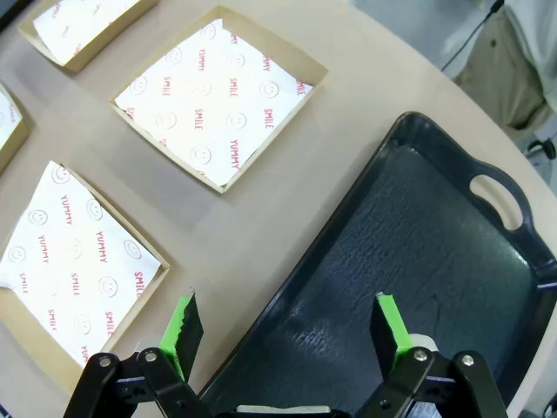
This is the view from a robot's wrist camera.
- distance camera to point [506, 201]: 28.9 centimeters
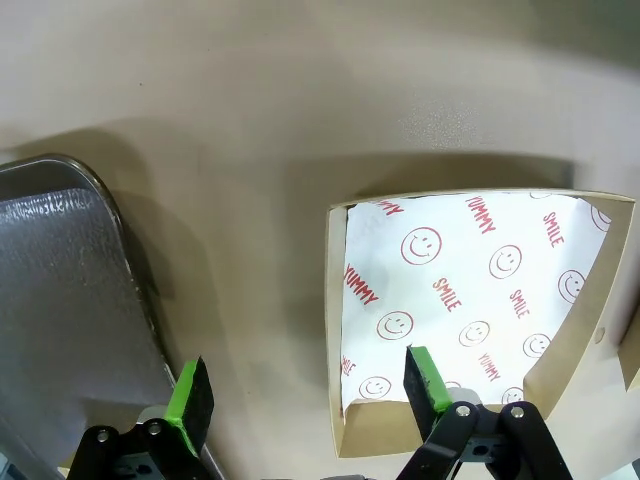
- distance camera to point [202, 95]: 12.4 centimeters
